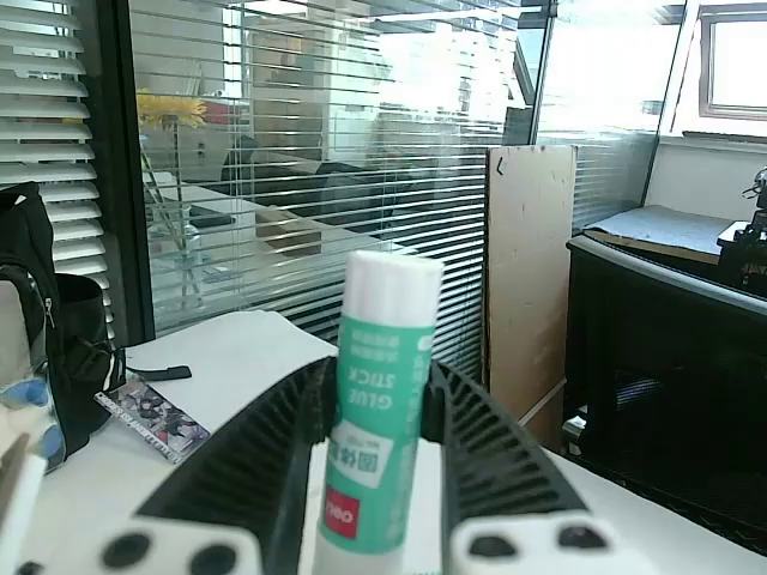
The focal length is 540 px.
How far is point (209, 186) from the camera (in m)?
0.737
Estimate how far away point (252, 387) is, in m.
0.581
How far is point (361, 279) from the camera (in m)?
0.123
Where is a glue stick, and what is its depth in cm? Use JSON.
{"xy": [378, 409], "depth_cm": 12.4}
